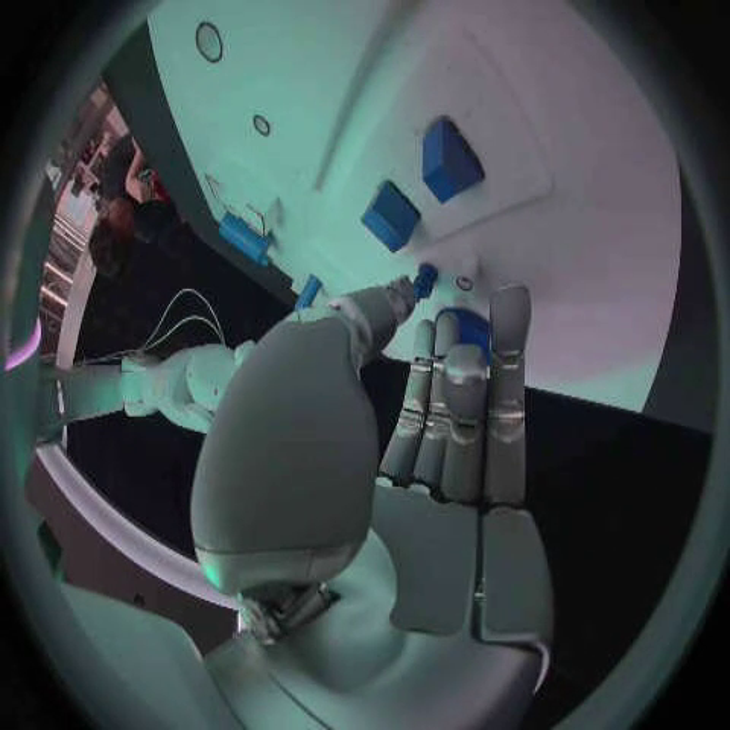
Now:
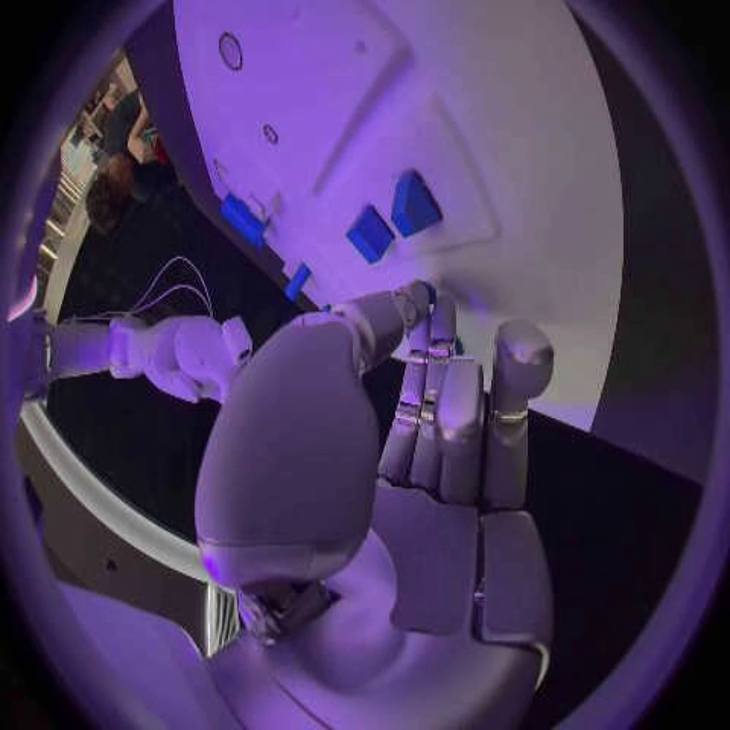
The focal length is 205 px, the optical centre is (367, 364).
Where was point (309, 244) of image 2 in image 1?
[317, 251]
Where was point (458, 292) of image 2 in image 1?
[499, 274]
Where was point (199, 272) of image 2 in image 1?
[208, 302]
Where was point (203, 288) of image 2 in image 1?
[212, 317]
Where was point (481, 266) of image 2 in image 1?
[529, 235]
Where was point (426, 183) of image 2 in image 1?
[461, 132]
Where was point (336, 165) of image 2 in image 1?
[342, 141]
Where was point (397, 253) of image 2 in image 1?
[426, 234]
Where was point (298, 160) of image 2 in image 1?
[296, 149]
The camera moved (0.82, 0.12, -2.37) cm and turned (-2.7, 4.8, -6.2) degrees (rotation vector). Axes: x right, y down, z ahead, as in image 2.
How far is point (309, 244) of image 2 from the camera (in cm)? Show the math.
Same point in image 1: (317, 251)
Lens distortion: too large to triangulate
Depth ≈ 19.4 cm
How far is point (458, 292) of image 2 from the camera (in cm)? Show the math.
Same point in image 1: (499, 274)
Lens distortion: too large to triangulate
Depth ≈ 11.8 cm
